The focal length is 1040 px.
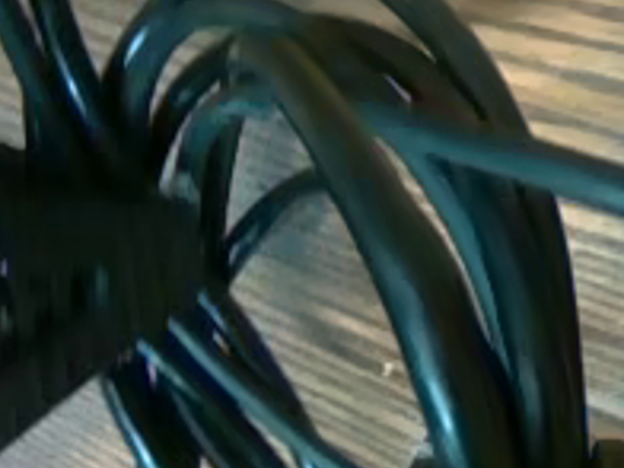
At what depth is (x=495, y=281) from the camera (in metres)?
0.095

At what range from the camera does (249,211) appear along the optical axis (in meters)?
0.179

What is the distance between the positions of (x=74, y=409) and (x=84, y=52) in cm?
11.9

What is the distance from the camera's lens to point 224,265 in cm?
16.9

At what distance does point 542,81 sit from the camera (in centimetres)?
13.8

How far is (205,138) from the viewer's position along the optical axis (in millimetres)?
151

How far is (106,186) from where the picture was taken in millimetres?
154

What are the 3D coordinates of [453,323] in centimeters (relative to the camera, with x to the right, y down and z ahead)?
(1.1, 0.7, 8.2)

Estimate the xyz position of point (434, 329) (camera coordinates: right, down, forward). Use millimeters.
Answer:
(10, 7, 82)

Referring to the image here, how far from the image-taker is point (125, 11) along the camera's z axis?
7.70 inches

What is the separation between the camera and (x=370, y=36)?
12.0cm

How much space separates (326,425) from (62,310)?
62mm

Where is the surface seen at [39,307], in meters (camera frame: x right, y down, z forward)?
(-0.033, 0.009, 0.145)

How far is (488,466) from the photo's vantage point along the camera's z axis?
0.078 m
